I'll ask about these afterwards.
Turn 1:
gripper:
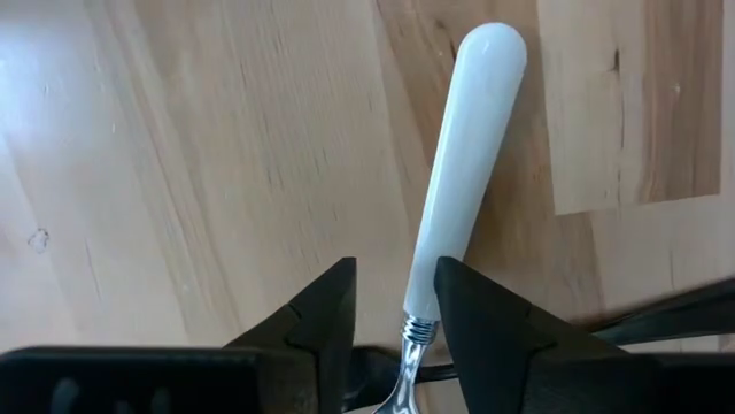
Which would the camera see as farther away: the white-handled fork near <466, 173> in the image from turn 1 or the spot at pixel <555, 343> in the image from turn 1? the white-handled fork near <466, 173> in the image from turn 1
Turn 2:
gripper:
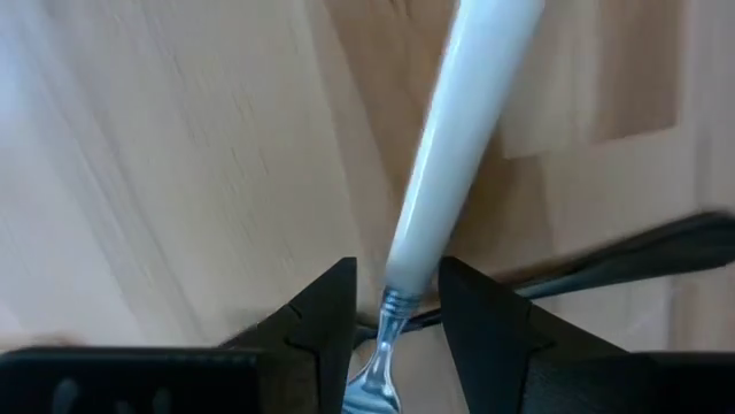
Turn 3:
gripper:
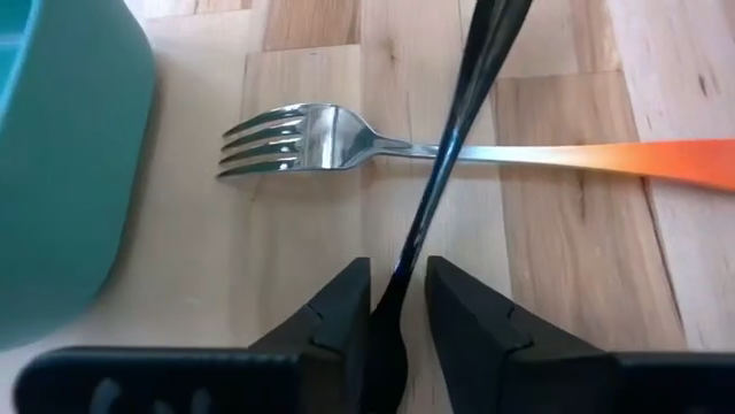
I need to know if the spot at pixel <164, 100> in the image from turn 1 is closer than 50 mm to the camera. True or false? false
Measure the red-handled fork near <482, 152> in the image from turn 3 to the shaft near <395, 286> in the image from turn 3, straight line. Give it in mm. approx 49 mm
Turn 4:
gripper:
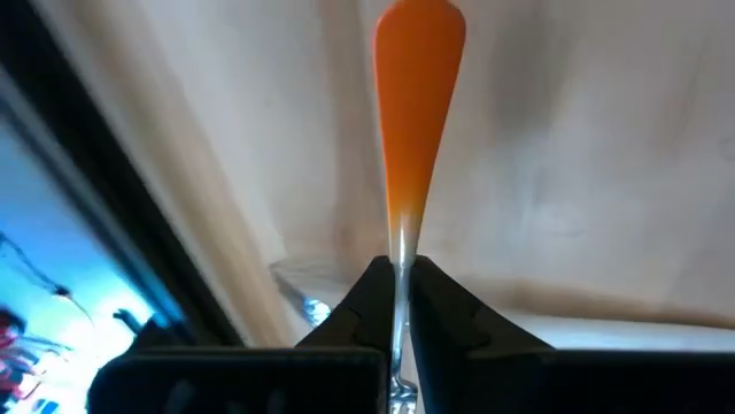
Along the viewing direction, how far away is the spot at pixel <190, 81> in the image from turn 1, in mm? Approximately 104 mm.
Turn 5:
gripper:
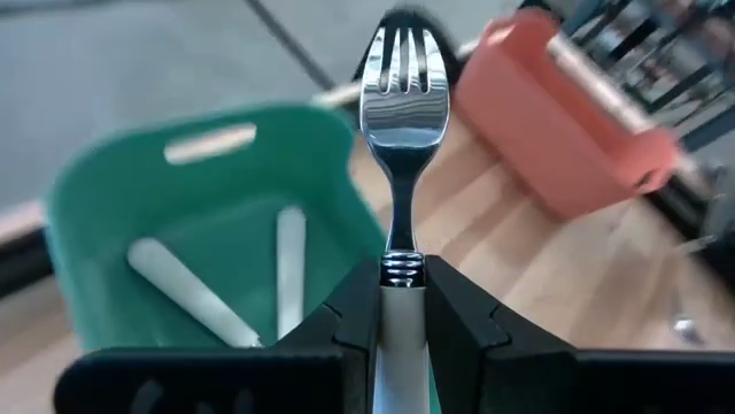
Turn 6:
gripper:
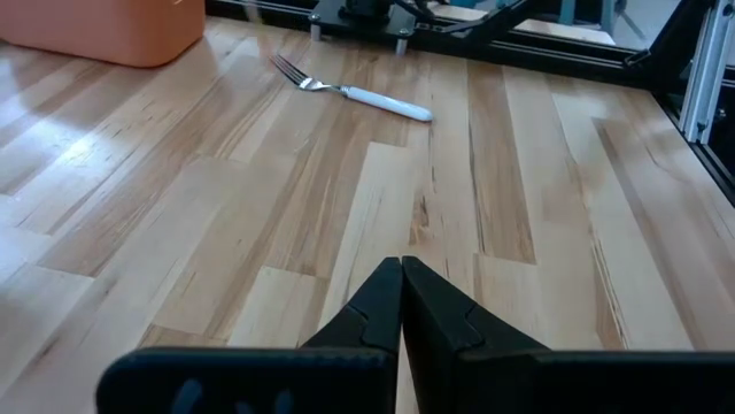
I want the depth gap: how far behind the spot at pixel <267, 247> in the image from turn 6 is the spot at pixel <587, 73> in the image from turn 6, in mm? About 209 mm.
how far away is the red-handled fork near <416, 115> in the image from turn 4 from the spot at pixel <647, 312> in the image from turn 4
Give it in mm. Straight line: 102 mm.
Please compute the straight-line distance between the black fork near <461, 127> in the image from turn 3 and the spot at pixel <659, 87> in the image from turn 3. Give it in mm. I'd say 66 mm.
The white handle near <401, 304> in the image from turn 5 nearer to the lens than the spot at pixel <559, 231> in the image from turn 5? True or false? true
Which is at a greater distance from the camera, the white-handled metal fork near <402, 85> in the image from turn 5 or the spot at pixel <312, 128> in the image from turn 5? The spot at pixel <312, 128> in the image from turn 5, I'd say.
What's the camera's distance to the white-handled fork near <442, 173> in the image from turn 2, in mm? Roughly 95 mm.
